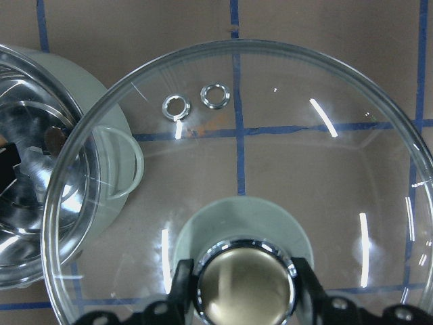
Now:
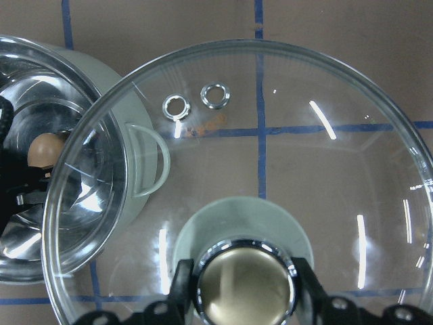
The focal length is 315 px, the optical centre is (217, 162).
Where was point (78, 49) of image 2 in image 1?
[54, 52]
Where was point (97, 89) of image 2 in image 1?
[70, 92]
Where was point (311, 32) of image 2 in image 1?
[287, 33]
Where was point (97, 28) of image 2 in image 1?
[73, 31]
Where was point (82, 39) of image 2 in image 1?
[58, 42]
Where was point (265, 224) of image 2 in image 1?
moved
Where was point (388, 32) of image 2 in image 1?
[362, 33]
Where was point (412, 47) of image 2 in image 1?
[385, 48]
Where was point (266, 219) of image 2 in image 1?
moved
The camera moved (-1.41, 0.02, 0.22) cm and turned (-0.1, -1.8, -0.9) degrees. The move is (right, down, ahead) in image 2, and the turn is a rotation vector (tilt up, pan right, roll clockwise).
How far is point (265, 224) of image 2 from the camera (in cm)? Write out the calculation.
Match in image 1: it moved, so can't triangulate
Depth ≈ 15.4 cm
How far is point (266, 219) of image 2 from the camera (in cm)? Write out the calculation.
Match in image 1: it moved, so can't triangulate
Depth ≈ 15.5 cm
